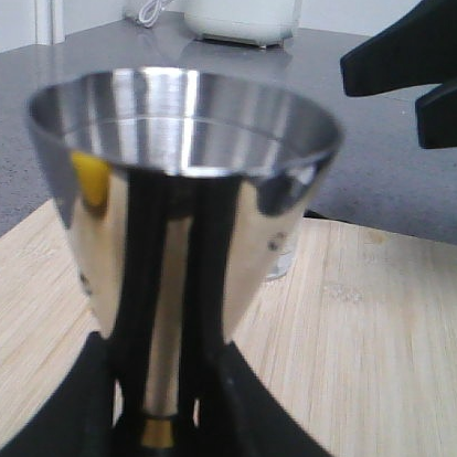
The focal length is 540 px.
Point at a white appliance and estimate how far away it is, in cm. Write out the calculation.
Position in the image: (245, 9)
Edge pixels: (186, 11), (299, 11)
Span in the image = 299 - 186 = 113 px
Actual span ≈ 20.1 cm
Depth = focal length × actual span / span in the image = 540 × 20.1 / 113 = 96.1 cm
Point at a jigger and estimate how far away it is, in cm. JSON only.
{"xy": [184, 173], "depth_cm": 6.3}
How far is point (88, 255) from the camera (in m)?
0.078
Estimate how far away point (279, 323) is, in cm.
25.8
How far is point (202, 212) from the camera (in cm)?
6.6
